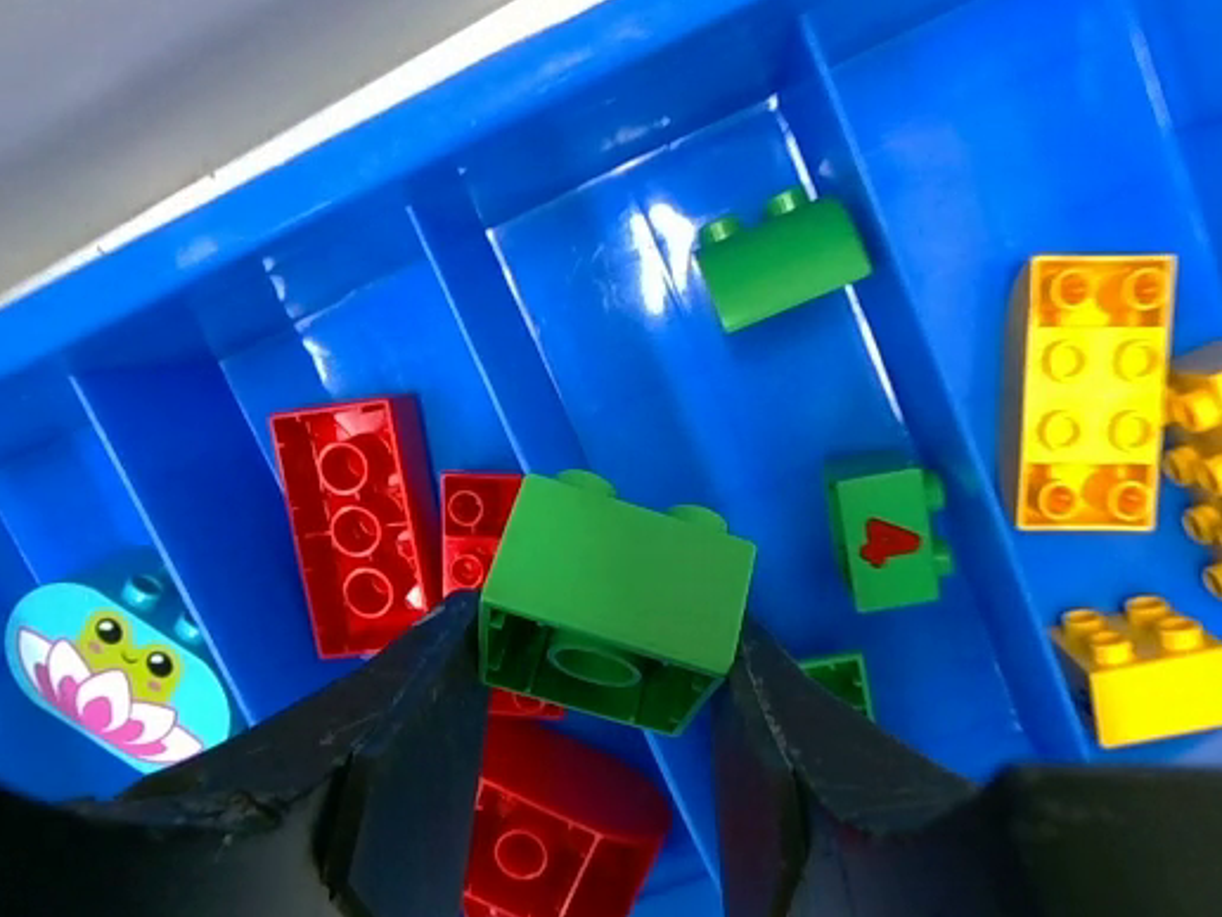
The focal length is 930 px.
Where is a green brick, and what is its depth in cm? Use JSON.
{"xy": [612, 595], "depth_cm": 11.2}
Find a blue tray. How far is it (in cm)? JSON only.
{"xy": [1005, 103], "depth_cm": 21.9}
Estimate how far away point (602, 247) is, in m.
0.234
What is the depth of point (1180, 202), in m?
0.220
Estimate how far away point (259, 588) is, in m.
0.228
